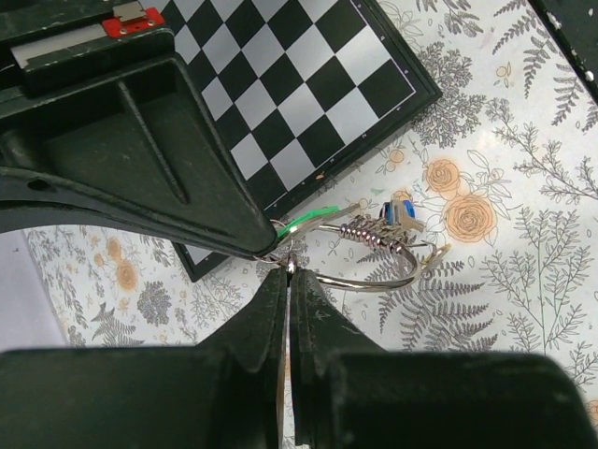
From the camera, the surface at x=368, y=255 is more distant than the surface at x=264, y=351 by 29.9 cm.
From the lens, the surface at x=97, y=182 is about 14.0 cm away.
Looking through the camera, the surface at x=306, y=77 is about 36.3 cm away.
Going straight from the surface at x=40, y=129 to the surface at x=306, y=77 covers 26.6 cm.
Of the surface at x=466, y=50 and the surface at x=92, y=41, the camera is closer to the surface at x=92, y=41.
